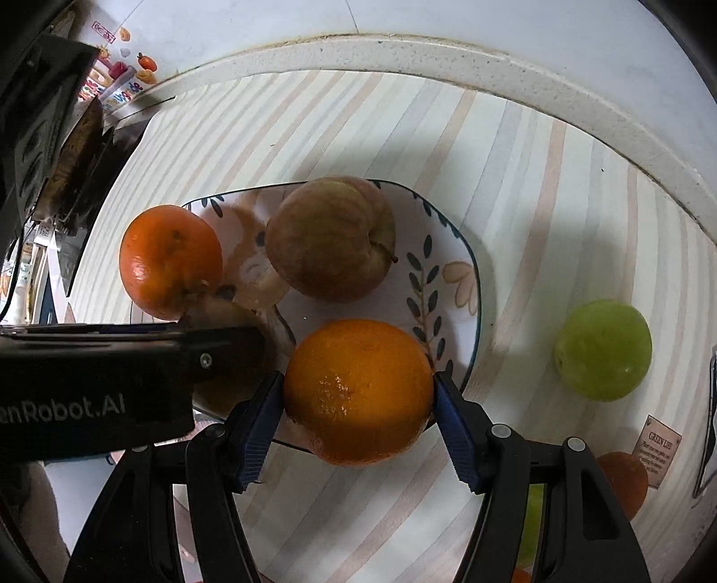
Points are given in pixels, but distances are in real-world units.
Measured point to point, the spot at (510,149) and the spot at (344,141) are thirteen centimetres apart.
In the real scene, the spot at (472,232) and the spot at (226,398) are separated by seventeen centimetres, point to point.
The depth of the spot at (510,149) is sixteen centimetres.
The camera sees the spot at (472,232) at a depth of sixteen centimetres.
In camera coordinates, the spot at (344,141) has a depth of twenty centimetres.
